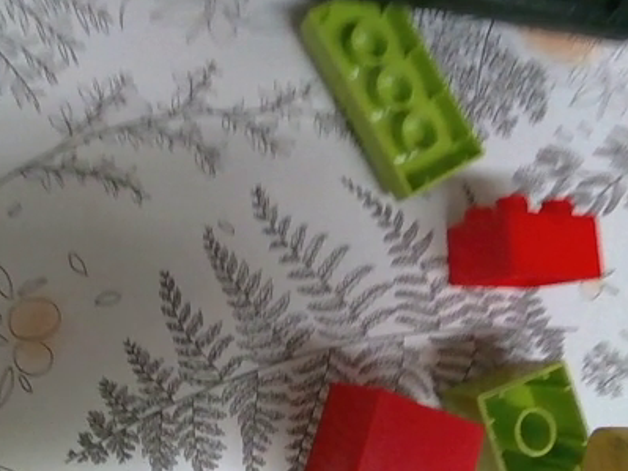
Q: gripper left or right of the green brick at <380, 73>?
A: left
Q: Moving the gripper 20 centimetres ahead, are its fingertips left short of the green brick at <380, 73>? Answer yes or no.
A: No.
